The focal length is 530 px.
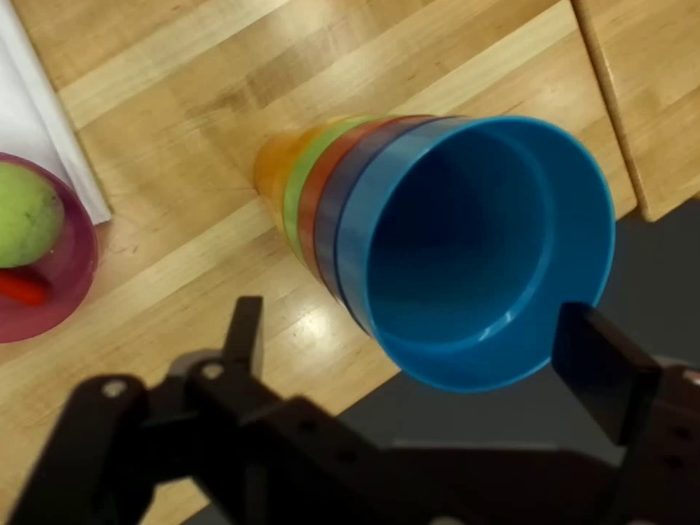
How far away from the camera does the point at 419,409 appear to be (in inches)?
20.36

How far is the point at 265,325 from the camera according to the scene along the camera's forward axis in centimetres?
42.2

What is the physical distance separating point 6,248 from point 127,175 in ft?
0.321

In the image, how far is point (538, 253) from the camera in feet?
0.756

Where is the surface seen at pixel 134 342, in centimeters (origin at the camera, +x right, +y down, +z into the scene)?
(-16.3, 6.0, 39.3)

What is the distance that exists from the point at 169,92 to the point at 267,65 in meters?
0.072

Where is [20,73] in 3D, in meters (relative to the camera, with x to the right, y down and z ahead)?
(-0.211, -0.121, 0.329)

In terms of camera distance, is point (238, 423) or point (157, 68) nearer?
point (238, 423)

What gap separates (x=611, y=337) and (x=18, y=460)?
1.388 feet

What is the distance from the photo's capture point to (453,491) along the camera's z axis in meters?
0.086

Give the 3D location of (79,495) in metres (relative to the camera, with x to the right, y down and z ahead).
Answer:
(-0.041, 0.036, 0.079)

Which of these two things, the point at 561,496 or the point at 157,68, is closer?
the point at 561,496

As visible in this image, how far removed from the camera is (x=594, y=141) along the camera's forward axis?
47.7cm

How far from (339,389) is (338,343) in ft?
0.139

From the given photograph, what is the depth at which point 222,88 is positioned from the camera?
0.370 meters

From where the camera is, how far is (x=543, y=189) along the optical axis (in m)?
0.222

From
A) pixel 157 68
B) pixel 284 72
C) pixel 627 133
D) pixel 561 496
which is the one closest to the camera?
pixel 561 496

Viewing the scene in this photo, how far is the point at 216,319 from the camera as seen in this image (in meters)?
0.408

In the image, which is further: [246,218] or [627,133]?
[627,133]

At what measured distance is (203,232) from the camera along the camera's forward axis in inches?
15.33

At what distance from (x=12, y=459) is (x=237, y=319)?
1.184ft

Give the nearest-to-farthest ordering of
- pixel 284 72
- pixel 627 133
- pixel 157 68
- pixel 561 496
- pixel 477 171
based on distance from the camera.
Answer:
pixel 561 496 < pixel 477 171 < pixel 157 68 < pixel 284 72 < pixel 627 133

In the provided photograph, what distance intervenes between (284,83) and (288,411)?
1.080 ft
